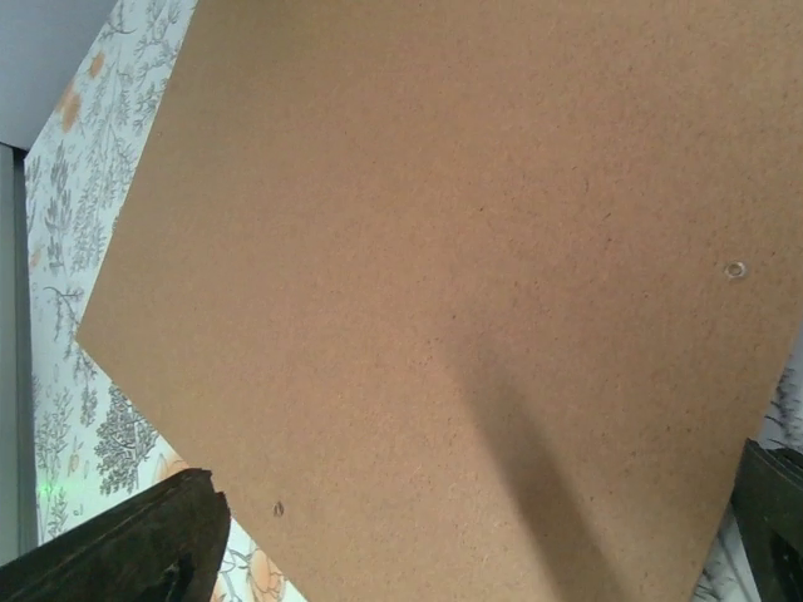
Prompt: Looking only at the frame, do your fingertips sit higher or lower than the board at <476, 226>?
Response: Lower

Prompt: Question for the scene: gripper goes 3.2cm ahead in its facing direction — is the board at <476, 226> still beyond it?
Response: Yes

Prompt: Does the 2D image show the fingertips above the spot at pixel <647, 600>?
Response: Yes

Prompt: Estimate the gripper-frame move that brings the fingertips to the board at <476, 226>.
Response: Left: 0.2cm, up: 2.8cm, forward: 7.0cm

